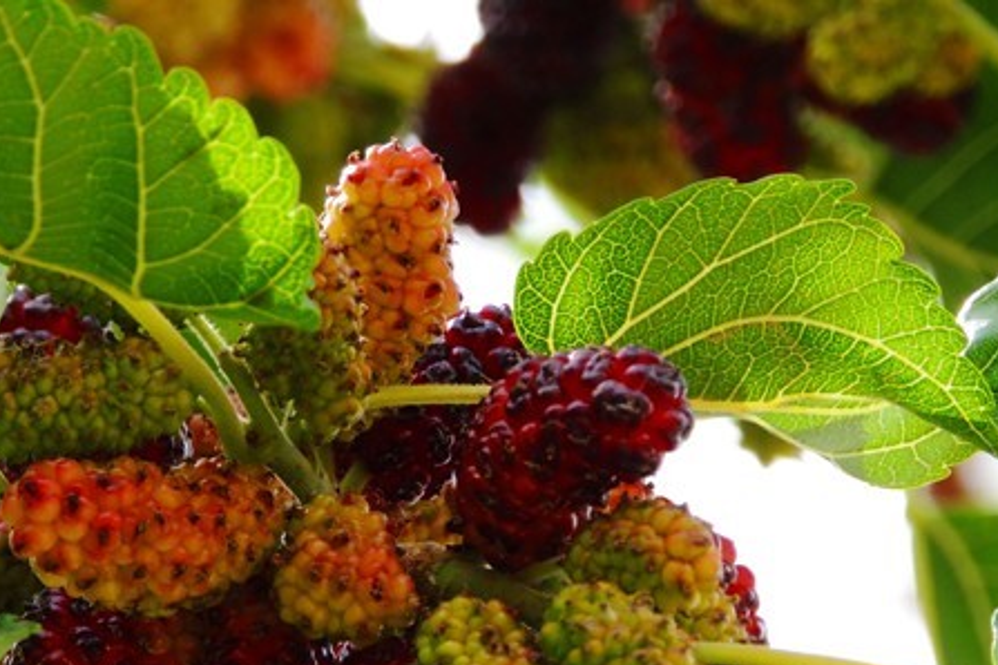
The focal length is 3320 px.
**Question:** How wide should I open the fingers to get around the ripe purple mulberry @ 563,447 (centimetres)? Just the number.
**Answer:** 1.3

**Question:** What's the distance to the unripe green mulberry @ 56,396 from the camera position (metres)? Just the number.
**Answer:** 0.276

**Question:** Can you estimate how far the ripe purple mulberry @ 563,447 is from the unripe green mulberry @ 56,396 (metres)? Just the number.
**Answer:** 0.042

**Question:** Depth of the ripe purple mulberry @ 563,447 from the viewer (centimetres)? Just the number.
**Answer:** 27.5

